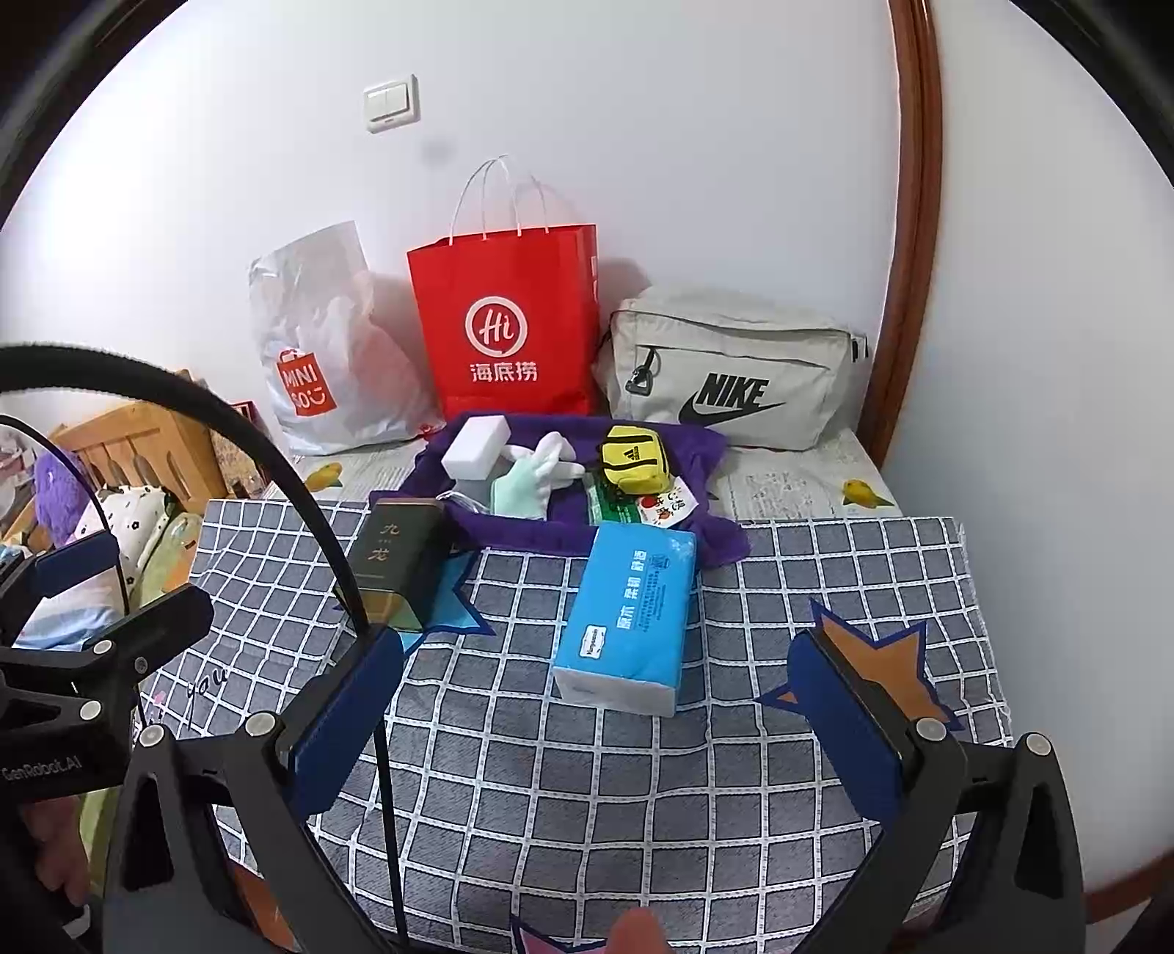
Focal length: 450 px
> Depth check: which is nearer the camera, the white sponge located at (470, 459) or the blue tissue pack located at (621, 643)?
blue tissue pack
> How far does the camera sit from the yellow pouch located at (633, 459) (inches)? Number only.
20.0
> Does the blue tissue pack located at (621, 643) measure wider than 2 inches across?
Yes.
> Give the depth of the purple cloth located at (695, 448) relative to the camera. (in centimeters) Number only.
52.8
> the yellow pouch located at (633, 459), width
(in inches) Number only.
2.9
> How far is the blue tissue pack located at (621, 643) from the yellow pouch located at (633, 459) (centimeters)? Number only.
25.1
